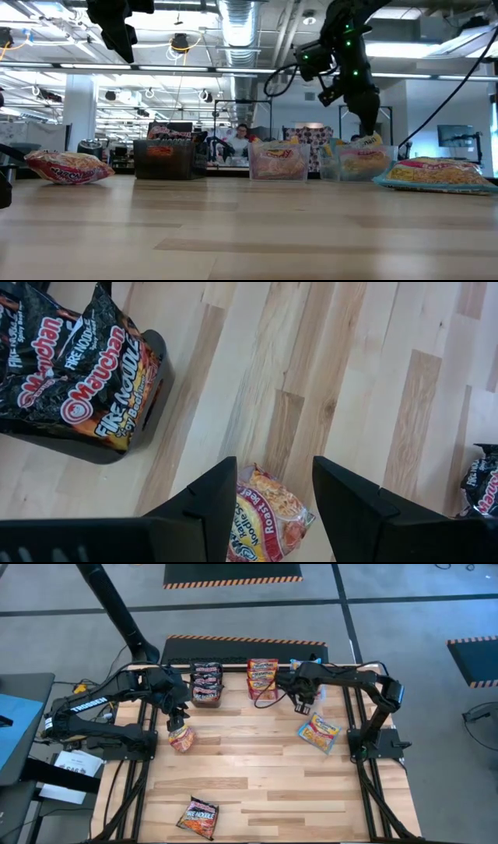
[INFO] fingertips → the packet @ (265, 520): 188 mm.
